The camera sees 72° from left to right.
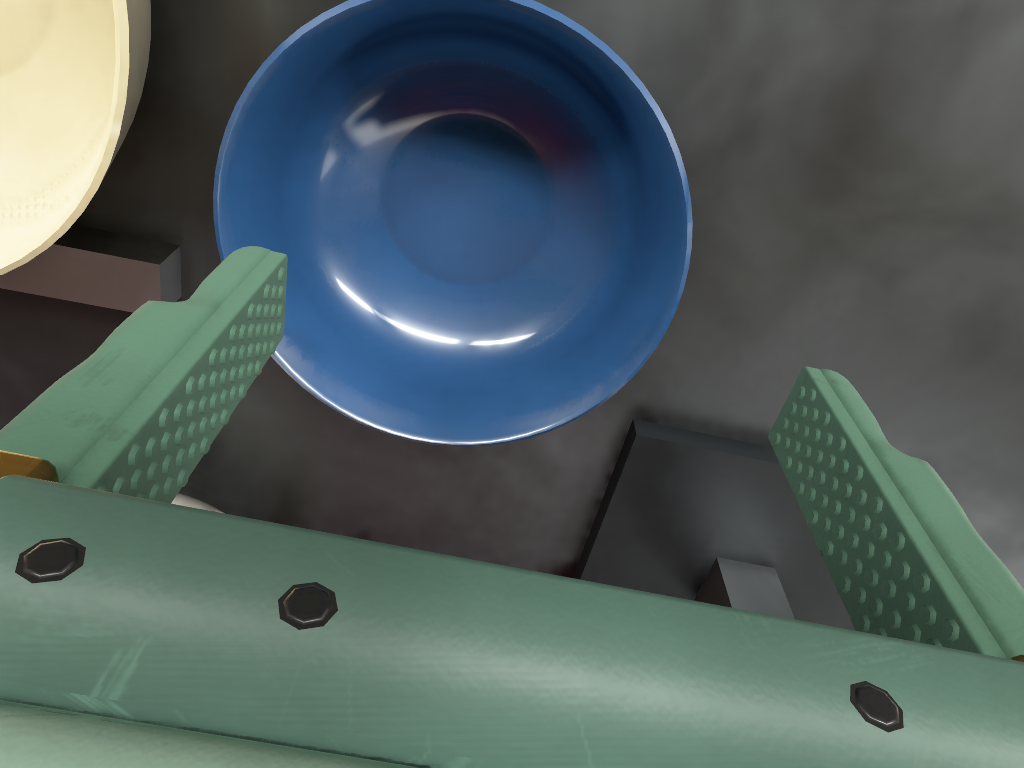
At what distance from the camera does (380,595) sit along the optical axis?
6.1cm

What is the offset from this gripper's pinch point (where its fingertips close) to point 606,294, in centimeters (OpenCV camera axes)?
(2.1, -1.9, 5.3)

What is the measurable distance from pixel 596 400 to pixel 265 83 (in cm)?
11.1

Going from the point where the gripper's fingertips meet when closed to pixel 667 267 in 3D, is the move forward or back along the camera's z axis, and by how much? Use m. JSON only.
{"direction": "forward", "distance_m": 0.024}

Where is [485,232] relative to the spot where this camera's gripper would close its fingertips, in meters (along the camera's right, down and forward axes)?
(-0.015, -0.038, 0.059)

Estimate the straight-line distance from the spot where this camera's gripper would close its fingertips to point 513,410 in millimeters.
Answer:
55

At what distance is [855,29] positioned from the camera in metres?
0.186

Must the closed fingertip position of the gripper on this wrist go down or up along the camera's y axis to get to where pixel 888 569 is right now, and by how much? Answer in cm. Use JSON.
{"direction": "down", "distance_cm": 3.7}

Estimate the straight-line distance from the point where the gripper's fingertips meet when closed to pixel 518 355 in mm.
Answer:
66

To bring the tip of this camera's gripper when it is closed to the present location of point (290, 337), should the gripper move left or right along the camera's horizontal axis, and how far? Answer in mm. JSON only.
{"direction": "left", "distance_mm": 67}

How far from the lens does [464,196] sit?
206mm

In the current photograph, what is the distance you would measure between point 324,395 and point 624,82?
111mm

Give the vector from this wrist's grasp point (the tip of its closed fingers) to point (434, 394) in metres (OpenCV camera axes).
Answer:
(-0.030, 0.010, 0.059)

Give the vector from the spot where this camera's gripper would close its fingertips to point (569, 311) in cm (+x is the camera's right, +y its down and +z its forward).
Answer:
(1.1, -1.5, 6.1)

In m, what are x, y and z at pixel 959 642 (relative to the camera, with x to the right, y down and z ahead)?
(0.060, 0.034, 0.093)

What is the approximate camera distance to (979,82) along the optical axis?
0.192 m

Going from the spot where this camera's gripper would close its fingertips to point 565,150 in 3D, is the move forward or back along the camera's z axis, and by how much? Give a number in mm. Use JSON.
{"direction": "forward", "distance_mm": 42}

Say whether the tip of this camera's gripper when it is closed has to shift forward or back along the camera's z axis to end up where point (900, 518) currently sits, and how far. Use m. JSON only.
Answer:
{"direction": "back", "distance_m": 0.042}

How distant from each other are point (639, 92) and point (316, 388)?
11.2 cm

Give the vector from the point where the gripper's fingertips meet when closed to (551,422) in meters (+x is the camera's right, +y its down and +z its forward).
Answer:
(0.004, 0.018, 0.044)
